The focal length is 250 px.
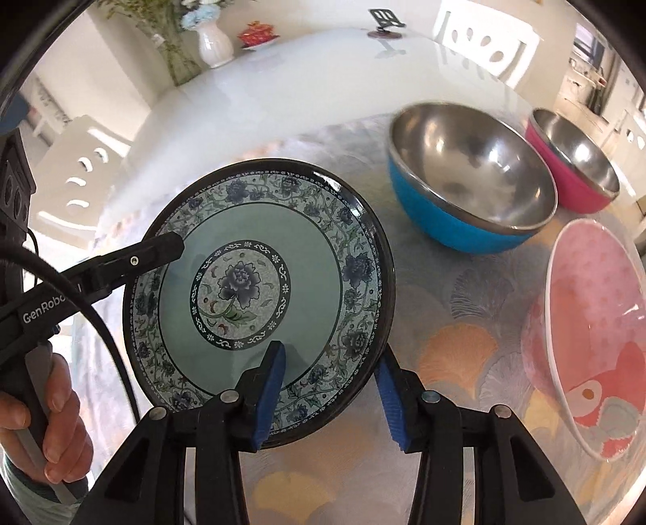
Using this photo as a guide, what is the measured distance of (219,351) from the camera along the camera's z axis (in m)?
0.136

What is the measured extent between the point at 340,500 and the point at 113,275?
184 mm

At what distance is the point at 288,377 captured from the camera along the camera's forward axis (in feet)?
0.404

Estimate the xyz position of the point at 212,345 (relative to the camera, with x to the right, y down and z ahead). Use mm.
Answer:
(-68, 36, 137)

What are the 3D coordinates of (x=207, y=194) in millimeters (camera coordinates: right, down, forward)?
(-81, -63, 149)

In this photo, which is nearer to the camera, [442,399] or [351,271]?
[442,399]

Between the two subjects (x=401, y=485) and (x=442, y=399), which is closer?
(x=442, y=399)

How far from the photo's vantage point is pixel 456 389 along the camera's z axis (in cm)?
13.0

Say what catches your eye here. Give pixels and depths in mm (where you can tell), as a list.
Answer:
- white vase (213, 40)
- pink fish-print bowl (589, 343)
- red dish (256, 34)
- pink steel bowl (573, 161)
- blue steel bowl (472, 177): 164 mm
- patterned placemat (456, 355): 137 mm

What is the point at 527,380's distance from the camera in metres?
0.121

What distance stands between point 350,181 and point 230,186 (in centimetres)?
9.5

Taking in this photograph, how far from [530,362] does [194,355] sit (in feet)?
0.740

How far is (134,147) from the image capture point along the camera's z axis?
1.111ft

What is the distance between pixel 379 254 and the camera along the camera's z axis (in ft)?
0.399

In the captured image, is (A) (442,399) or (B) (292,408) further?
(B) (292,408)

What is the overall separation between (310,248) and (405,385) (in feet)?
0.294

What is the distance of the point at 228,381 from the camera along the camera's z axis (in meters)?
0.129

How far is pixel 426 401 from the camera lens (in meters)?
0.072
